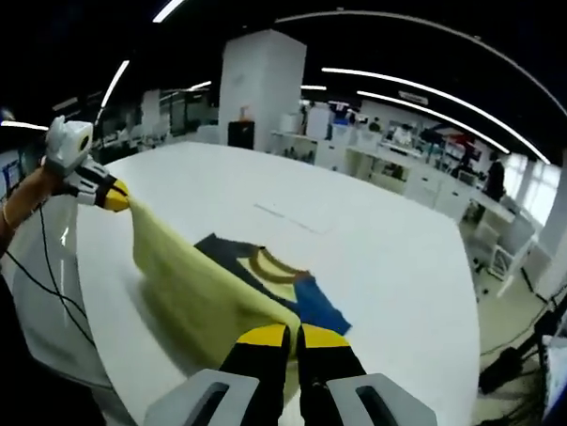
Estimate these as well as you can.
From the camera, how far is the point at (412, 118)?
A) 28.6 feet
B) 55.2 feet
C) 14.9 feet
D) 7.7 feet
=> C
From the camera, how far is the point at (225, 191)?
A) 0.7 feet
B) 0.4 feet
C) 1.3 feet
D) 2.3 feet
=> D
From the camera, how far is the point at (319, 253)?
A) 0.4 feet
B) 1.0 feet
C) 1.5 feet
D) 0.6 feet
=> C
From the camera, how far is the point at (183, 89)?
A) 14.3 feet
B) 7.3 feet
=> A
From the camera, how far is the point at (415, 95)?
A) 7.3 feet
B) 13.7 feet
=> B
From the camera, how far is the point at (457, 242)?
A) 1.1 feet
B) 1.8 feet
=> B
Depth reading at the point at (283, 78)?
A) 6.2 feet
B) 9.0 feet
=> B
